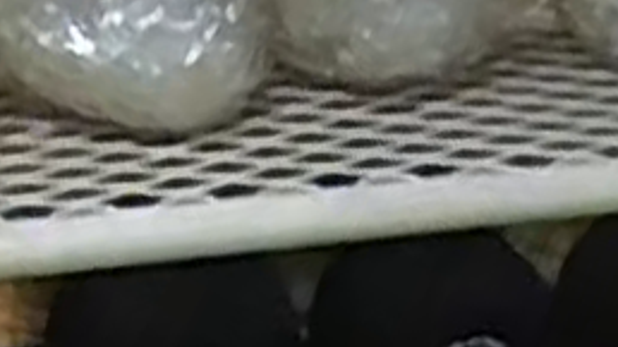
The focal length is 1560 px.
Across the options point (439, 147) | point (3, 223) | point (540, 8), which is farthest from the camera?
point (540, 8)

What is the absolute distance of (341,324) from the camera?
42.03 inches

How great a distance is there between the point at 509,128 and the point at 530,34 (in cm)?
11.5

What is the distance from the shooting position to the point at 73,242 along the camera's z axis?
0.828 m

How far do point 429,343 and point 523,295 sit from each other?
8.6cm

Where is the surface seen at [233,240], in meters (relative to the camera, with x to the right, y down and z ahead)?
(-0.040, 0.036, 0.834)

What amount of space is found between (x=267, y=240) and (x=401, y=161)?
0.307 ft

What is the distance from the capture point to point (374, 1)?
886 mm

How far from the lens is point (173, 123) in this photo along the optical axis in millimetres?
875

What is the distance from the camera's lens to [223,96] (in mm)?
871

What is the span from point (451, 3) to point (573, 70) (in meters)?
0.103

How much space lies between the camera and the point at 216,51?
2.799 ft

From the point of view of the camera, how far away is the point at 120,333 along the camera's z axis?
3.433ft

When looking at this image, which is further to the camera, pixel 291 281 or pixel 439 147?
pixel 291 281

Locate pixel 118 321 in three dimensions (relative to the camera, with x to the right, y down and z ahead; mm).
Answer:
(-128, 100, 1043)

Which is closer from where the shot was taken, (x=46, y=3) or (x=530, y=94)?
(x=46, y=3)

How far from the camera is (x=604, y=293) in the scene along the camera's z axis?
112.7 centimetres

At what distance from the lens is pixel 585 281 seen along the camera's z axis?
3.680 ft

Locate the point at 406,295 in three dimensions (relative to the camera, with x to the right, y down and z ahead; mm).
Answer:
(66, 83, 1065)

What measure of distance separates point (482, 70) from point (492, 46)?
2.8 centimetres

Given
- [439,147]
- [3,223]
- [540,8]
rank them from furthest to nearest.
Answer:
[540,8], [439,147], [3,223]

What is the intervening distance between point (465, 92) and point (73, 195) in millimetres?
263
